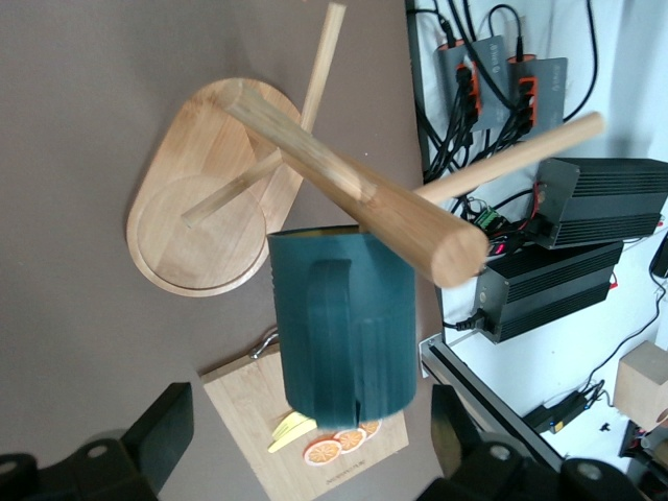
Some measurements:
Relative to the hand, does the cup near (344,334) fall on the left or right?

right

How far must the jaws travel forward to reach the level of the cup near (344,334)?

2.6 cm

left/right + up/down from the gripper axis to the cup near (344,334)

right: 1.4 cm, up: 2.3 cm

